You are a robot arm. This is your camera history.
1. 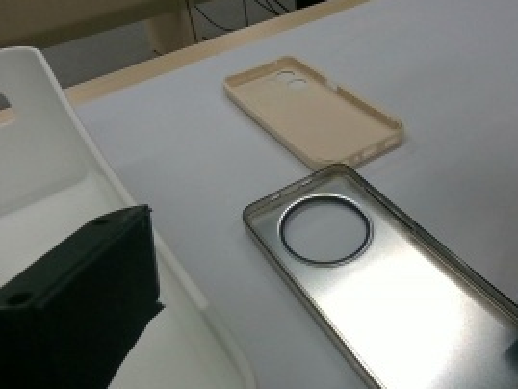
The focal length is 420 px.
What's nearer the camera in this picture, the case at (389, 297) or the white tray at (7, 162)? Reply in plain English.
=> Comparing the case at (389, 297) and the white tray at (7, 162), the smaller distance from the camera belongs to the case.
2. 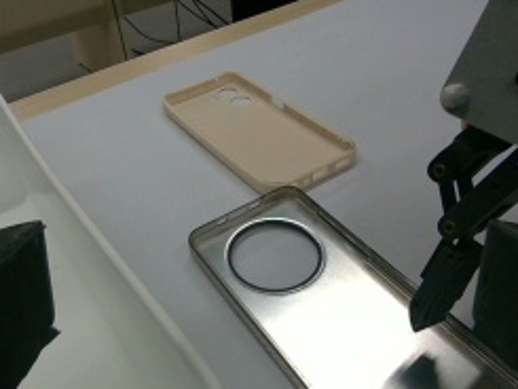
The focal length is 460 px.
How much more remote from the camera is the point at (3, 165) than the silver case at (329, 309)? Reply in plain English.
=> Relative to the camera, the point at (3, 165) is deeper than the silver case at (329, 309) by 57 mm.
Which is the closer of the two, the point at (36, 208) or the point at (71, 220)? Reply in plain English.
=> Comparing how far the point at (36, 208) and the point at (71, 220) are from the camera, the nearer is the point at (71, 220).
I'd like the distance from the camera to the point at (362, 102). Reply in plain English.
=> The point at (362, 102) appears at a camera distance of 398 mm.
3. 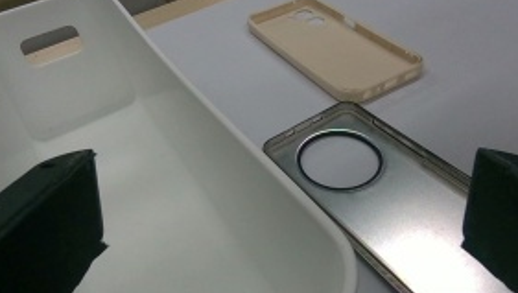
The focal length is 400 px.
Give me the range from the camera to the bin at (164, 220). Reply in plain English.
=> Measured from the camera, the bin at (164, 220) is 236 mm away.
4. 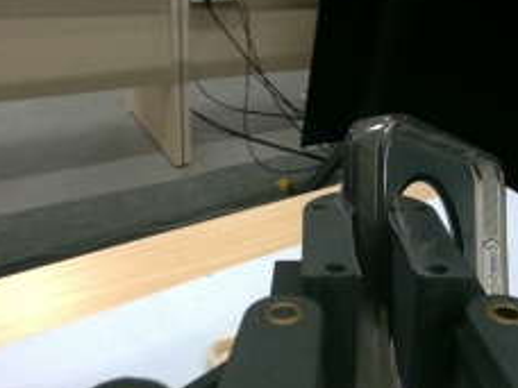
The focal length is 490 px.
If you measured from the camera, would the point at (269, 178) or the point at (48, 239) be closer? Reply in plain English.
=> Of the point at (269, 178) and the point at (48, 239), the camera is closer to the point at (48, 239).
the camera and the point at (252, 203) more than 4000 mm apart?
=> No
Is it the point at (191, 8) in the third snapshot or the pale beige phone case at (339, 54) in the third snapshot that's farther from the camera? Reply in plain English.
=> Measured from the camera, the farther of the point at (191, 8) in the third snapshot and the pale beige phone case at (339, 54) in the third snapshot is the point at (191, 8) in the third snapshot.
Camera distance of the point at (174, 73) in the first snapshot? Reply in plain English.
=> The camera sees the point at (174, 73) in the first snapshot at a depth of 439 mm.
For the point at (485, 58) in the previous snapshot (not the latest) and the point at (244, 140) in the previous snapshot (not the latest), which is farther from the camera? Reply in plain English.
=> Comparing the point at (244, 140) in the previous snapshot (not the latest) and the point at (485, 58) in the previous snapshot (not the latest), the more distant object is the point at (485, 58) in the previous snapshot (not the latest).
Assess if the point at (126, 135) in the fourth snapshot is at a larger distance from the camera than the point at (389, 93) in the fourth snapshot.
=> Yes
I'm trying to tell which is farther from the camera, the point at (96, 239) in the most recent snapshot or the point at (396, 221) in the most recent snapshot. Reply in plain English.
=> Checking the point at (96, 239) in the most recent snapshot against the point at (396, 221) in the most recent snapshot, the farther from the camera turns out to be the point at (96, 239) in the most recent snapshot.
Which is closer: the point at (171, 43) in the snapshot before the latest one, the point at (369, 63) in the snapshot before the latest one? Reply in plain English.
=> In the depth comparison of the point at (171, 43) in the snapshot before the latest one and the point at (369, 63) in the snapshot before the latest one, the closer one is the point at (369, 63) in the snapshot before the latest one.
